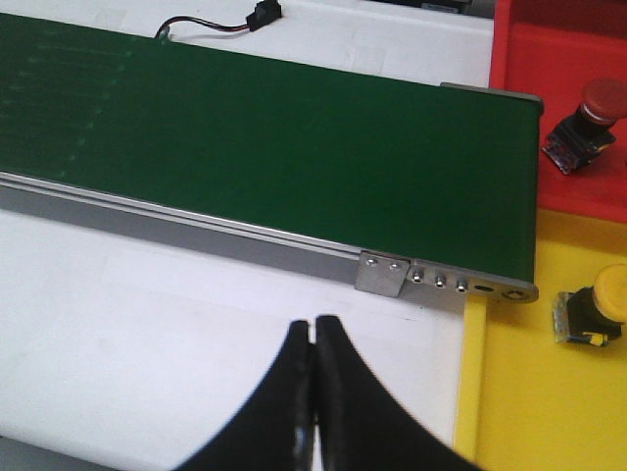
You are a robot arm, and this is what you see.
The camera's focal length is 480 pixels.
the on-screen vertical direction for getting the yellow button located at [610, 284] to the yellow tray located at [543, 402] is down
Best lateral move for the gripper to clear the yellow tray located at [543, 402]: left.
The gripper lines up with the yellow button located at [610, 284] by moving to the right.
